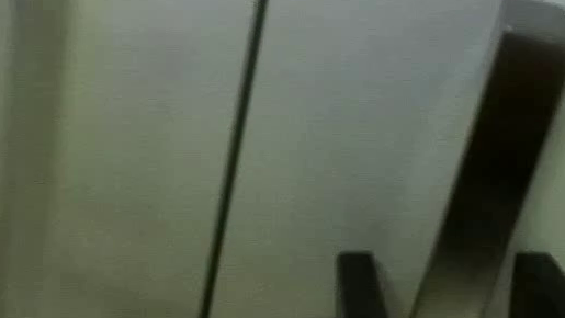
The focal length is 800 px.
Does the gap between the lens and the spot at pixel (203, 50) exceed 10 cm? Return a boolean. Answer: true
Which one is more distant from the lens: the spot at pixel (43, 137) or the spot at pixel (547, 57)? Answer: spot at pixel (43, 137)
How far away does the spot at pixel (181, 299) sit from the point where this was shot, in cm? Leave out the unit. Answer: 20
What distance is the spot at pixel (99, 114) from the camera at, in cm? Leave out the unit. Answer: 19
Determine whether the spot at pixel (14, 209) is positioned at a distance of less than 38 cm from the camera. Return a boolean. Answer: true
How far from the camera would you say the spot at pixel (303, 211) is, in cm? Leave out the unit. Answer: 18
